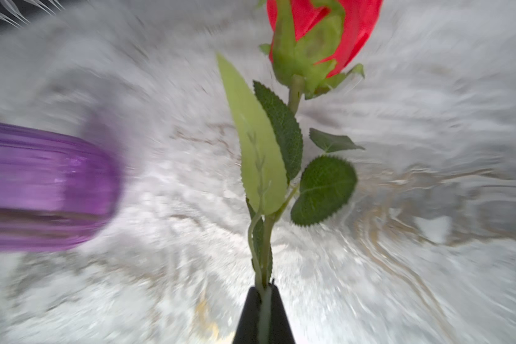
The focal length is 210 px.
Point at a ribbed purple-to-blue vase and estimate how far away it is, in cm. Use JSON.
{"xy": [49, 179], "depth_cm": 16.3}
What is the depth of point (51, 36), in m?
0.300
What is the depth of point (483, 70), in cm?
15.5
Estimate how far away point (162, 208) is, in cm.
20.8
